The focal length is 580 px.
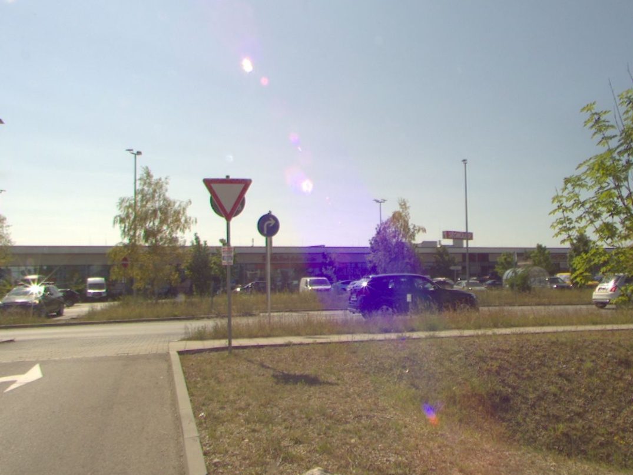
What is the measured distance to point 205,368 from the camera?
8.52 m

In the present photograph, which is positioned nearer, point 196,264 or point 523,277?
point 523,277

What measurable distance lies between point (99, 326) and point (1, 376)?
36.0 ft

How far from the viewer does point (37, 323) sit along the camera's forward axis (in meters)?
19.5

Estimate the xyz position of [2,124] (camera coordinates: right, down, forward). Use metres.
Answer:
(-11.35, -3.93, 22.06)

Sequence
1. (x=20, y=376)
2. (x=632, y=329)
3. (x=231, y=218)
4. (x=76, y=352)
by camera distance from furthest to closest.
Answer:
1. (x=632, y=329)
2. (x=76, y=352)
3. (x=231, y=218)
4. (x=20, y=376)

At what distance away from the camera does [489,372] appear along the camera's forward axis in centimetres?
951

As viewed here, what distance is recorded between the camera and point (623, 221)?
24.3 ft

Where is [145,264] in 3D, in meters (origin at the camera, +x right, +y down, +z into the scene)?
(-9.86, 1.53, 34.32)

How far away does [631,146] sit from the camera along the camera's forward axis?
6970 mm

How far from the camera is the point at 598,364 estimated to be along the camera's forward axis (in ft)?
32.8

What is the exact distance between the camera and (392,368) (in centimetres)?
908

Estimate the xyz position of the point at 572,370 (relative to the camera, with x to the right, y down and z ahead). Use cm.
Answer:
(449, 223, 974)

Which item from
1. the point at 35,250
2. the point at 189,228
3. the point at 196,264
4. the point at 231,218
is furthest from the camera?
the point at 35,250

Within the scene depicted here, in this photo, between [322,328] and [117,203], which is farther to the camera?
[117,203]

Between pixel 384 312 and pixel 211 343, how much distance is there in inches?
229

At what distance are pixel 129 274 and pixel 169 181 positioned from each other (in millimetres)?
6076

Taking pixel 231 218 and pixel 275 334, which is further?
pixel 275 334

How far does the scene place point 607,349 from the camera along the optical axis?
10.4 m

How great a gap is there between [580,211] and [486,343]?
12.3 feet

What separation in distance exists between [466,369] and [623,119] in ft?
14.7

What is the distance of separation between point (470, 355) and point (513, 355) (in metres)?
0.81

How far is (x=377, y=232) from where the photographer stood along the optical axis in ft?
142
